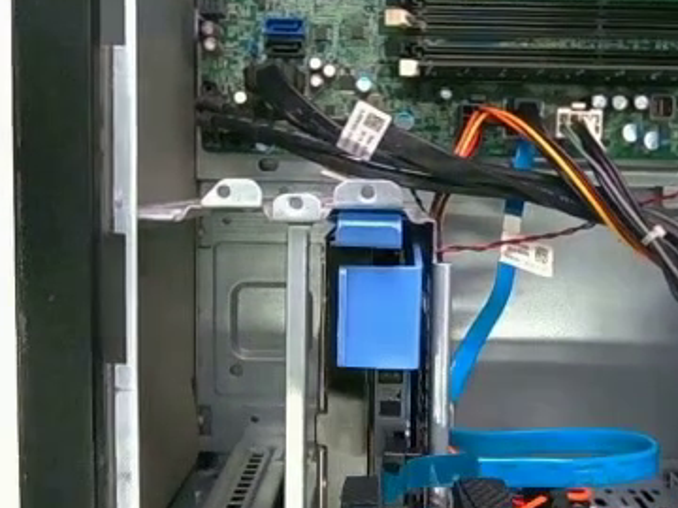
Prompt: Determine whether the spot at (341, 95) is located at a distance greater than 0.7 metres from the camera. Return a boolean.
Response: False

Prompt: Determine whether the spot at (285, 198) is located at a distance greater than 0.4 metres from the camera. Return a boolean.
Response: False

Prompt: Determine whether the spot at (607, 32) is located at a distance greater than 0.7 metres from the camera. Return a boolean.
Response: False

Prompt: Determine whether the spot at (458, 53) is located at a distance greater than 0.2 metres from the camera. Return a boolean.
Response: True

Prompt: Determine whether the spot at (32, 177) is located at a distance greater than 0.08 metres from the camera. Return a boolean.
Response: True

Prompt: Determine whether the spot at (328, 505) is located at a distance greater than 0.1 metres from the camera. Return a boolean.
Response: True

